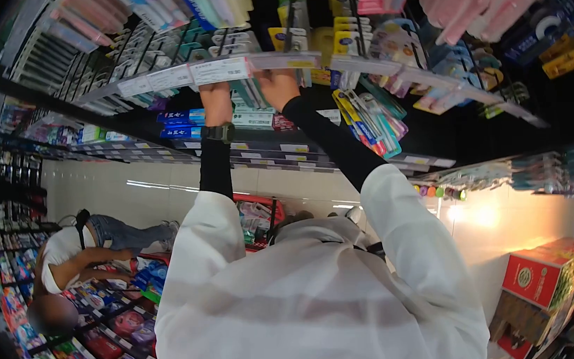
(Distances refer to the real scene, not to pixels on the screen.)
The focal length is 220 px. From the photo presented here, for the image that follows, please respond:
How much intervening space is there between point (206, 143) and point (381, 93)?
25.89 inches

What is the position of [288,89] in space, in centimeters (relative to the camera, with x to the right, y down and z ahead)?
(0.2, -15.7, 35.3)

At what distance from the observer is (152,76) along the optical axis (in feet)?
0.995

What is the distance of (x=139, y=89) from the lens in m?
0.327

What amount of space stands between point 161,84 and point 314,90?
1.749 ft

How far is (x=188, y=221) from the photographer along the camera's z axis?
39.1 centimetres

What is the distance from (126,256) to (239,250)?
0.981m

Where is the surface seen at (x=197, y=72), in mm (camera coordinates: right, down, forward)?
(-143, -170, 292)

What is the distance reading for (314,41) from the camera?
1.646ft

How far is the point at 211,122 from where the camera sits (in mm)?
375

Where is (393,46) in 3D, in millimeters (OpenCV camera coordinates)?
(208, -263, 329)

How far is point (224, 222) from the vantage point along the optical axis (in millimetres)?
388

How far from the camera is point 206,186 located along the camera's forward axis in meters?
0.408

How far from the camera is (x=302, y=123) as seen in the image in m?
0.774

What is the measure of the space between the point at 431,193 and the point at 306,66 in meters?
1.361

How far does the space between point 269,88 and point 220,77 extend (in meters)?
0.090

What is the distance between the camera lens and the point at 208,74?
0.970 ft
